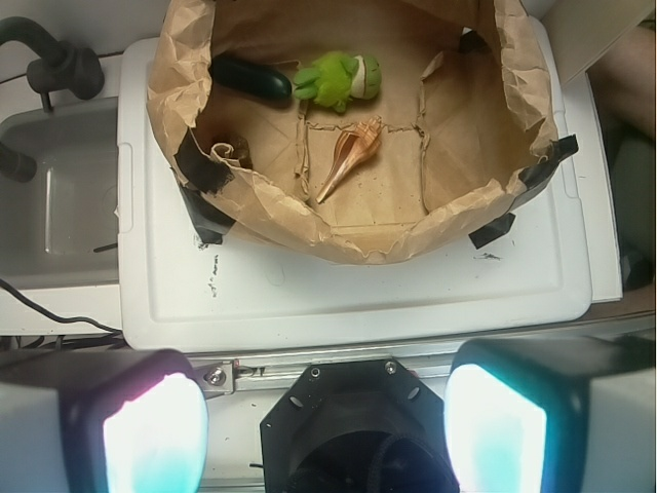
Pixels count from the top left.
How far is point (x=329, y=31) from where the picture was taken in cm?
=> 29.5 cm
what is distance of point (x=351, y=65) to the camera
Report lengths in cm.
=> 26.5 cm
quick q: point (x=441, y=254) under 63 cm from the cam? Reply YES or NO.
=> YES
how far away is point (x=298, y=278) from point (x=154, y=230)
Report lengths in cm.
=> 13.4 cm
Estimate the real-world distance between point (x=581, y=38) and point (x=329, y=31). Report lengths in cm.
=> 22.3 cm
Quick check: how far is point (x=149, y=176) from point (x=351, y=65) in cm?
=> 19.9 cm
